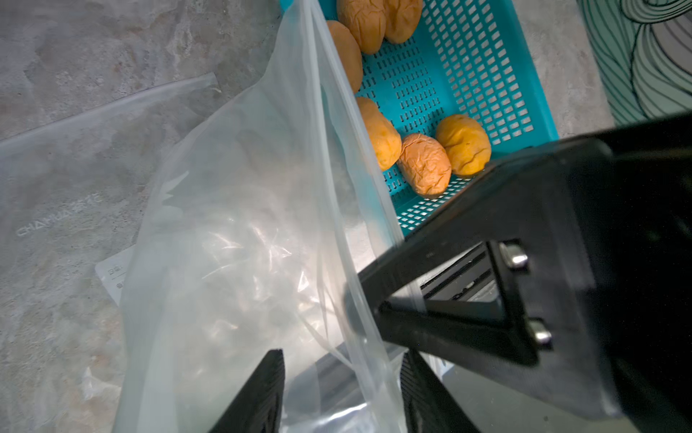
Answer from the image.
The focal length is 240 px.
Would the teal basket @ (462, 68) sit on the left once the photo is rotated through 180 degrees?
Yes.

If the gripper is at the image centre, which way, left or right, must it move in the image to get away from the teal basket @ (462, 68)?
Left.

